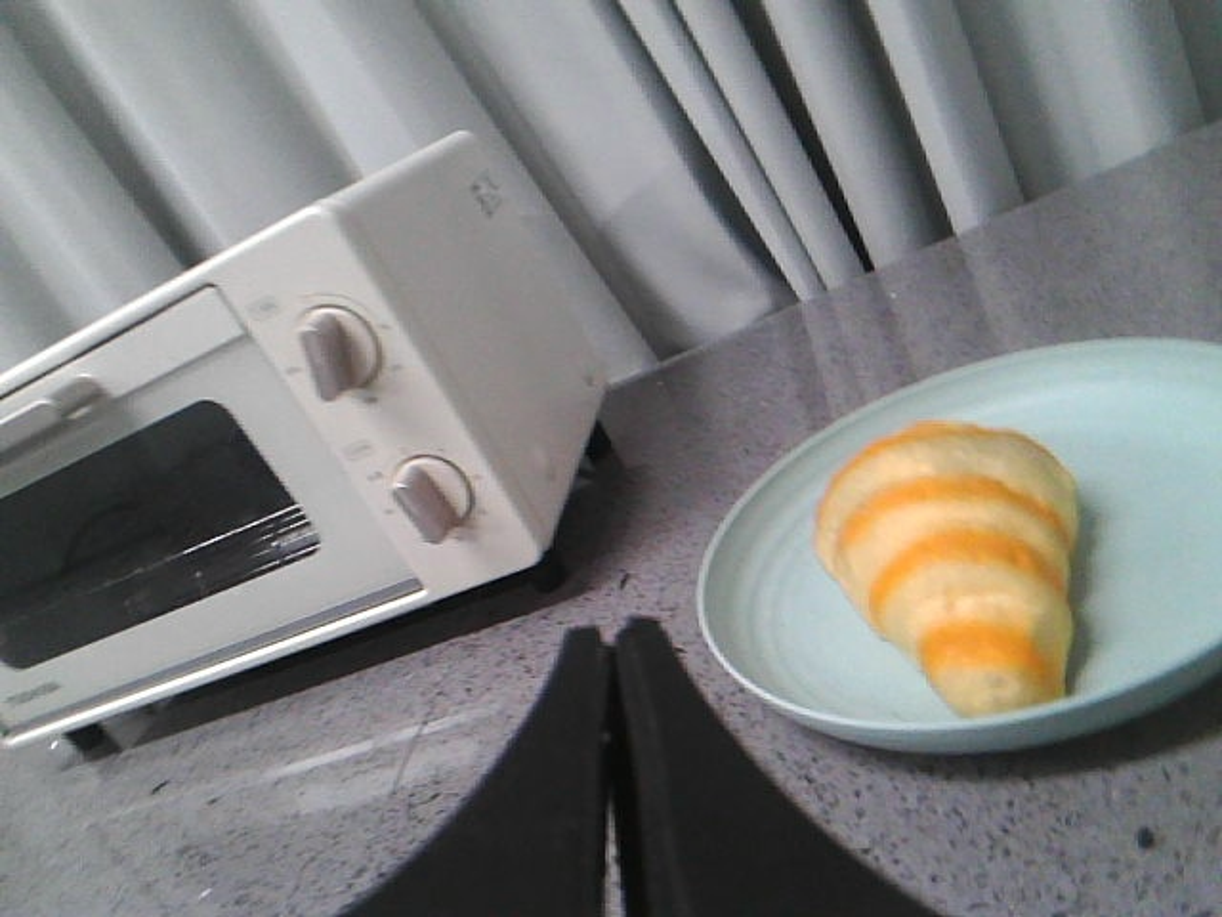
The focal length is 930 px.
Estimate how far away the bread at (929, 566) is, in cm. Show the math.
Actual size ≈ 7.9 cm
Endpoints: (821, 561), (1067, 574)
Size in the image = sqrt((1067 - 821)^2 + (574 - 561)^2) = 246 px
Depth = focal length * actual size / size in the image = 930 * 7.9 / 246 = 29.9 cm
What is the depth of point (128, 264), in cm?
73.4
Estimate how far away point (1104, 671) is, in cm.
25.5
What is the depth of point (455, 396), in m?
0.397
